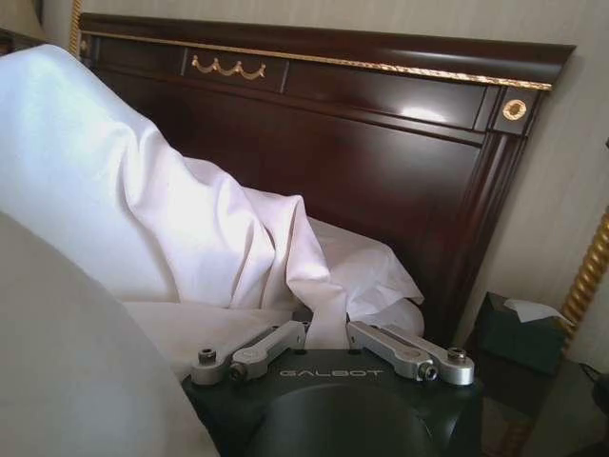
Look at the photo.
1. Depth of pixel x=500, y=89 from the viewer, in meters?
0.82 m
2. Depth of pixel x=264, y=139 from the viewer, in meters?
1.20 m
3. Depth of pixel x=145, y=21 from the viewer, in meters?
1.44 m
4. Depth of pixel x=313, y=124 from the viewer, in meters?
1.10 m
5. Depth of pixel x=473, y=179 from the viewer, in meters?
0.86 m
6. Depth of pixel x=222, y=118 from the viewer, in meters?
1.29 m
7. How far is pixel x=313, y=124 from pixel x=221, y=19, in meters?
0.59 m
8. distance camera pixel x=221, y=19
(Unit: meters)
1.32 m
